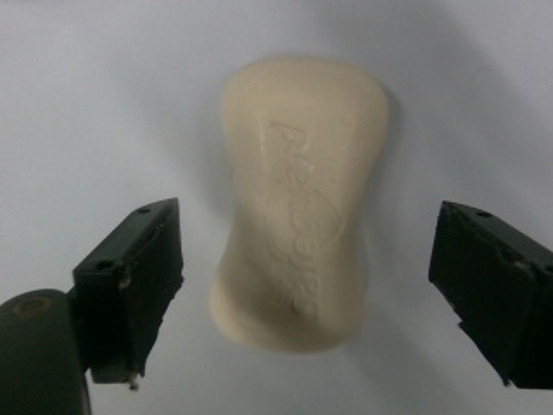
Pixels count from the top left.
As seen in the photo, which lies farther from the camera: the cream soap bar near column 296, row 197 or the spot at pixel column 477, row 303? Return JSON. -> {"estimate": "cream soap bar near column 296, row 197"}
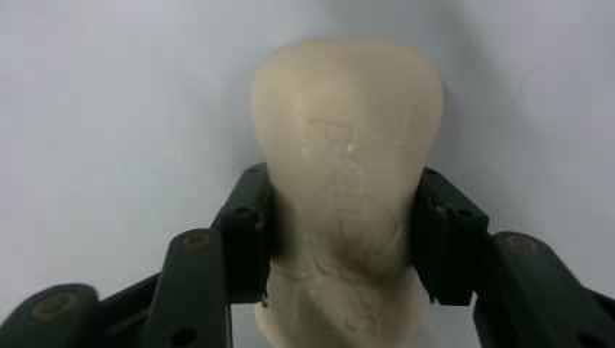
As seen in the photo, which lies farther from the camera: the soap bar near column 348, row 145 or the table near column 109, row 109? Return JSON. -> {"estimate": "table"}
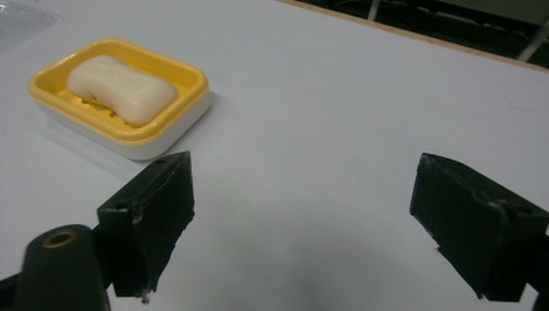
As seen in the photo, which lies farther from the camera: the spot at pixel column 220, row 226 or the spot at pixel column 134, row 78? Return JSON. -> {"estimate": "spot at pixel column 134, row 78"}
